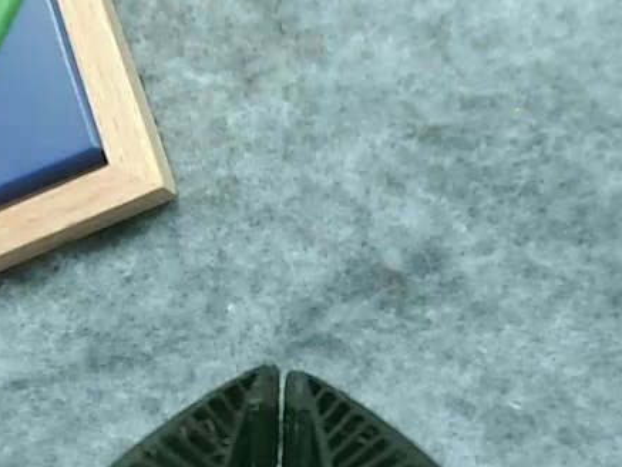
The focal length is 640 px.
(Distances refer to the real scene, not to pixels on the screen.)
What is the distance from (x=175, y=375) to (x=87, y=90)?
0.215ft

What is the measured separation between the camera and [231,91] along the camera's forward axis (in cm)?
14.5

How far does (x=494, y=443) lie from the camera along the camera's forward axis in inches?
4.82

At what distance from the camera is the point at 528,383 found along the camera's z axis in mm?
124

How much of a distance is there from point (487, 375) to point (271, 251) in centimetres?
5.1

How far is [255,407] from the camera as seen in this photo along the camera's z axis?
0.11 meters

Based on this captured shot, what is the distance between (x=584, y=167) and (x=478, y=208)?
0.073 ft

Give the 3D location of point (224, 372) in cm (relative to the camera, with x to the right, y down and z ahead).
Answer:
(-1.8, 2.9, 13.4)

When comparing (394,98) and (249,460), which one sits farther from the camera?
(394,98)

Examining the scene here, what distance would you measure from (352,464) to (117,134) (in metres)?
0.09

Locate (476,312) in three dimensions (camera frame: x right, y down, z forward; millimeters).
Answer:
(33, 16, 128)

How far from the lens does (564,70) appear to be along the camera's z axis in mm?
133

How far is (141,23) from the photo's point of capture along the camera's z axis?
0.15 metres

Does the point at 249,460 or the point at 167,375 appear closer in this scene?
the point at 249,460

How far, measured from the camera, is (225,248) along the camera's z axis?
139 millimetres

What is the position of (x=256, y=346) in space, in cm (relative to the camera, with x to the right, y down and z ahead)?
(-1.1, 2.4, 13.4)

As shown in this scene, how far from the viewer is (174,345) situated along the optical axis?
5.38 inches

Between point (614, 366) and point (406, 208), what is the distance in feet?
0.17

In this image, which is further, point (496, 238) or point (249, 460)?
point (496, 238)

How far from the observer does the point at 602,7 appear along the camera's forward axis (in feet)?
0.44

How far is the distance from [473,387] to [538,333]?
0.055 feet
